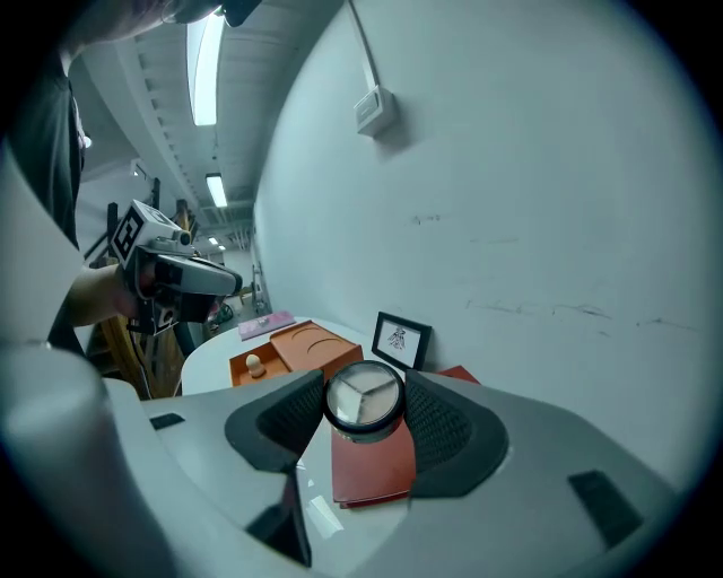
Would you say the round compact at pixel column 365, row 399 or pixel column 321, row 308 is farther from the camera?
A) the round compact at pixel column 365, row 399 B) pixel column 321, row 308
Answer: B) pixel column 321, row 308
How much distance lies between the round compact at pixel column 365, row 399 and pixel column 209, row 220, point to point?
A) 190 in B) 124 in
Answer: A) 190 in
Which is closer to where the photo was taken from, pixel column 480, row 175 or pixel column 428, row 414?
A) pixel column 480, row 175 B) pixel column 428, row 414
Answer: B) pixel column 428, row 414
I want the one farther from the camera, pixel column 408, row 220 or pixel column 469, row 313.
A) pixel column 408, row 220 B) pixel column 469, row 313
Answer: A) pixel column 408, row 220
